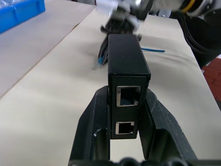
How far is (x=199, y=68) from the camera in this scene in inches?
13.79

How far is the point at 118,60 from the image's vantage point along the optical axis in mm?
71

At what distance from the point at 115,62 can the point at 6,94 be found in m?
0.242

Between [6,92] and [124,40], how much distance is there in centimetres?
23.9

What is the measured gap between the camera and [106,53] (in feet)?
0.968

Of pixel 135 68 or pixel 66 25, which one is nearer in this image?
pixel 135 68

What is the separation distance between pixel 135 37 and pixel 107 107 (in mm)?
53

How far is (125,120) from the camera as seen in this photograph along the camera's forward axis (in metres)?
0.078

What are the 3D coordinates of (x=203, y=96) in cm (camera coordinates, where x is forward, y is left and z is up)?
(27.6, -19.0, -2.6)

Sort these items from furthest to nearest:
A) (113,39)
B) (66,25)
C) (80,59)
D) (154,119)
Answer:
(66,25) → (80,59) → (113,39) → (154,119)

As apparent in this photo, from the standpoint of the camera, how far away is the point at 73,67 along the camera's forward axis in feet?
0.986

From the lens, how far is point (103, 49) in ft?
0.972

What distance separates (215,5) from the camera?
29.0cm

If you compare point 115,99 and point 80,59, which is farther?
point 80,59

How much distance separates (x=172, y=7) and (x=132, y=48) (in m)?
0.291

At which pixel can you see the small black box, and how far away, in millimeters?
(127, 70), 65 millimeters

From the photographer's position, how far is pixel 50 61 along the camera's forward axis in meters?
0.307

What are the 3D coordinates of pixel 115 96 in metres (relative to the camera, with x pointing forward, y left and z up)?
(0.069, -0.002, -0.006)
